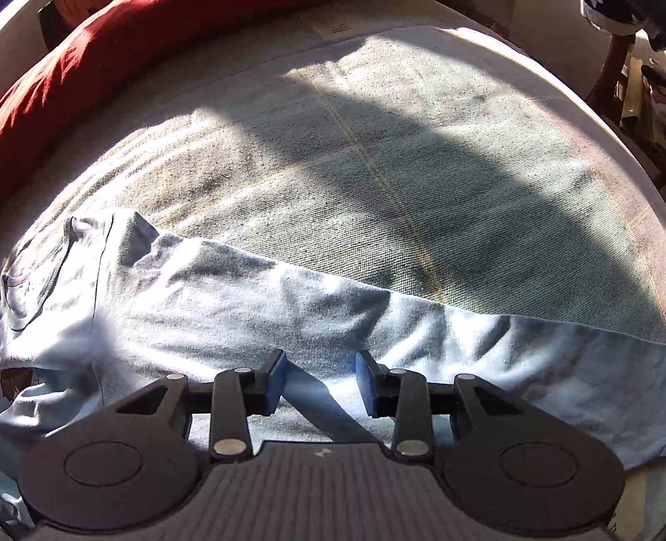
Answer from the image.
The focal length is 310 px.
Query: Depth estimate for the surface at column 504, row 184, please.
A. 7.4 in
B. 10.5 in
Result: A.
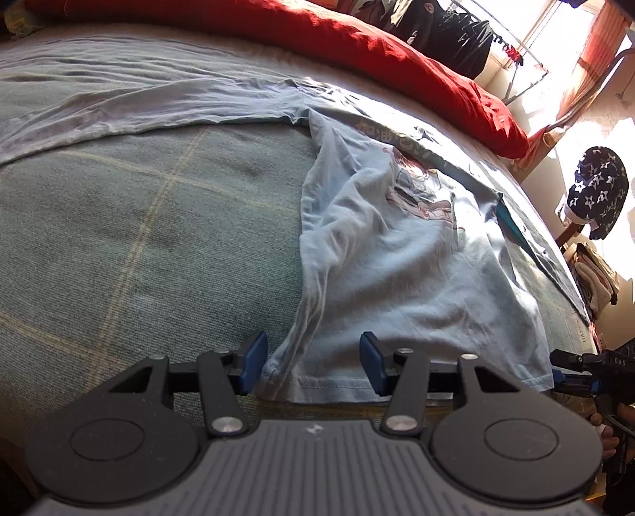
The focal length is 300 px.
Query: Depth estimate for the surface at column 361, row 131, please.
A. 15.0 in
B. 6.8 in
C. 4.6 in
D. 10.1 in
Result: A.
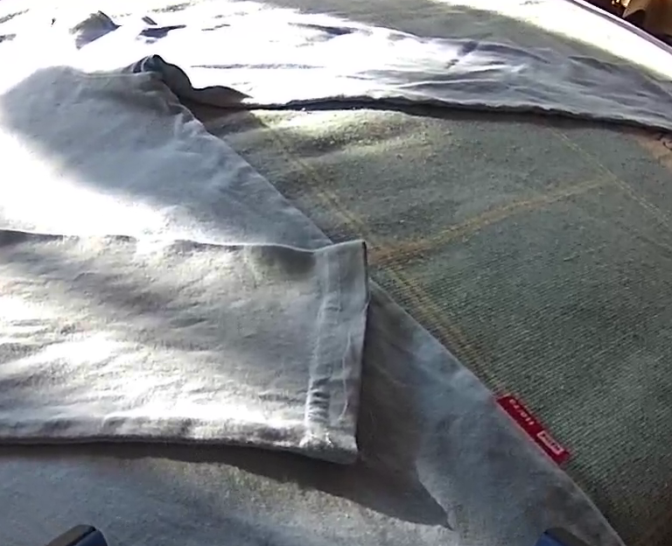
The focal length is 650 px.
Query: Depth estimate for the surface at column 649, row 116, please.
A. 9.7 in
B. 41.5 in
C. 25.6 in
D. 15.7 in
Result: D.
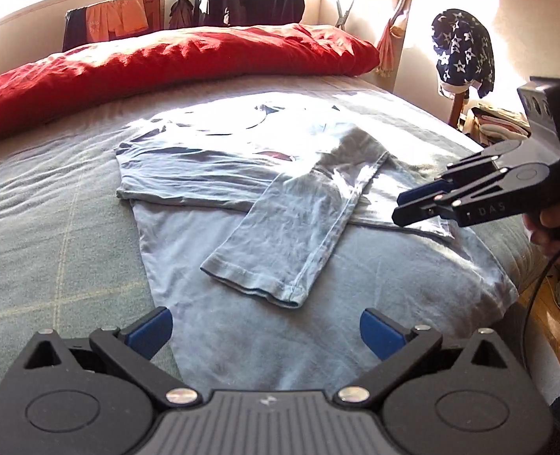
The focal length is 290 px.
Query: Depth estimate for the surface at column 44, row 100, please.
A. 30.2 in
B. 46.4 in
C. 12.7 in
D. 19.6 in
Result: D.
